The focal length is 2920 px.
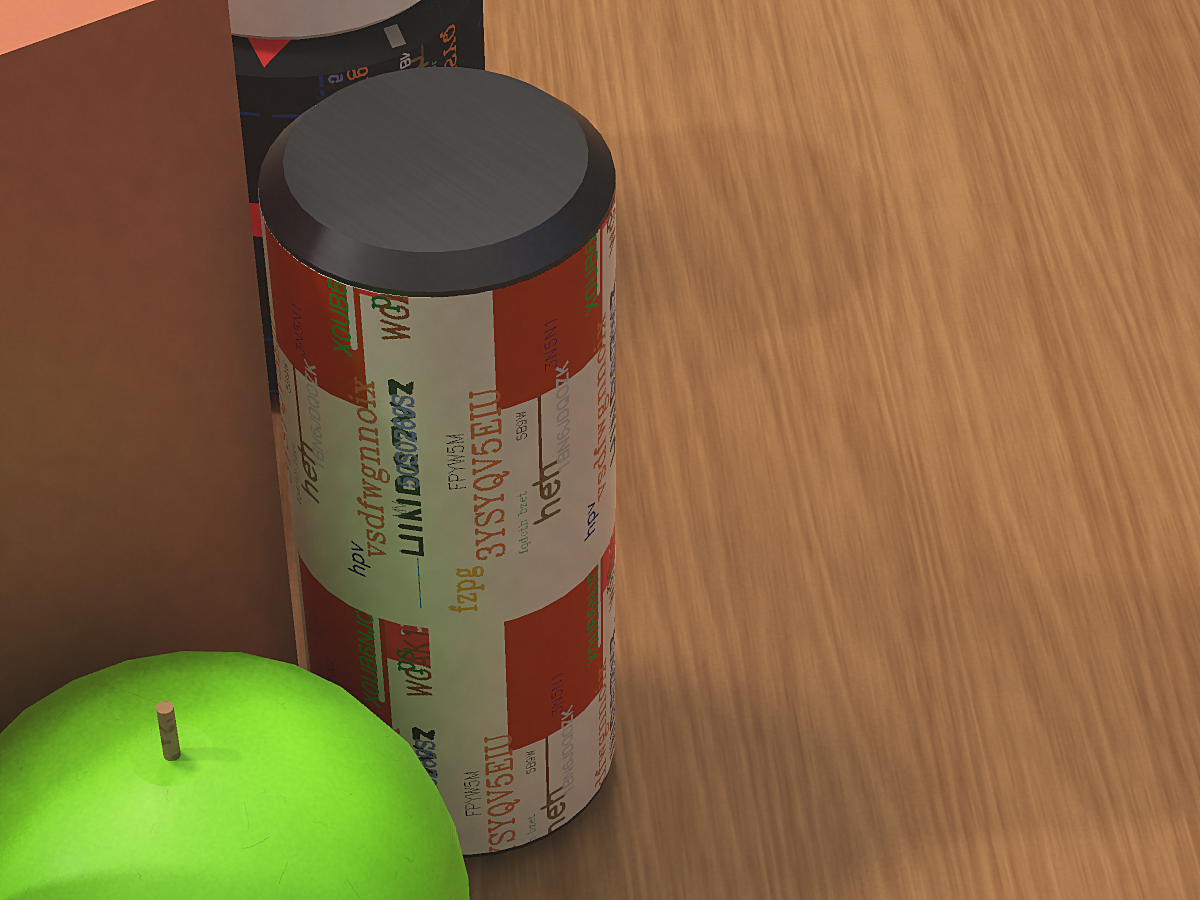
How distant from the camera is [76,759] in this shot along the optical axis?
1.386 ft

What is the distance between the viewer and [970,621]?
54.6cm

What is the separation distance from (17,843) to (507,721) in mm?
92

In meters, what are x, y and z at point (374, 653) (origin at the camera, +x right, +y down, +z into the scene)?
(-0.036, 0.033, 0.469)

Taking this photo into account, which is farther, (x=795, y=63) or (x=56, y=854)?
(x=795, y=63)

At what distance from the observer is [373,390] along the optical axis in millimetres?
429

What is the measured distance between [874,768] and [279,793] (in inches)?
5.47

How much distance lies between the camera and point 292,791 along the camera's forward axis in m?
0.42

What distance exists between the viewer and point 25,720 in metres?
0.44

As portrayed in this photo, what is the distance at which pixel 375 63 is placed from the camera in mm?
534

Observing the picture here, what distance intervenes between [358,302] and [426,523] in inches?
1.70

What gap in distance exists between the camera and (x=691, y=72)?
2.212 ft

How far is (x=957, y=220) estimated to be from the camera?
63.4 centimetres

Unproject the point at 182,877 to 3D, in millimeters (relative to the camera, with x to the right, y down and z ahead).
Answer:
(-58, 60, 409)

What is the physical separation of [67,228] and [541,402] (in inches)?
2.92

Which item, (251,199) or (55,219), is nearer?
(55,219)

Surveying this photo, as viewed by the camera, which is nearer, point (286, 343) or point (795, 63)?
point (286, 343)

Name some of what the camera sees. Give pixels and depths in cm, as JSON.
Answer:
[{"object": "can", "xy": [455, 428], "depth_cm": 43.2}]
